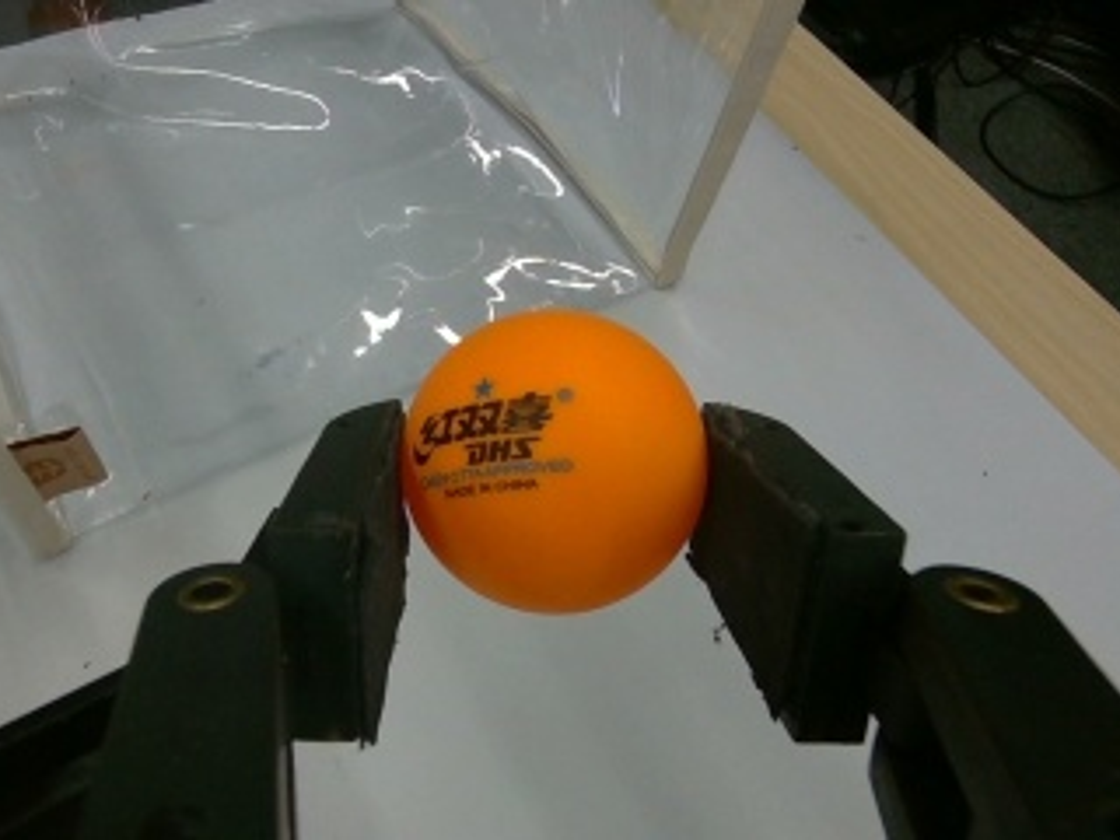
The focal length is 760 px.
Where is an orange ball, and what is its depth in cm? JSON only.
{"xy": [554, 439], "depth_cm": 6.9}
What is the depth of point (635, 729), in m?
0.228
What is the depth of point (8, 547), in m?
0.236
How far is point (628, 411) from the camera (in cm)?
7.1
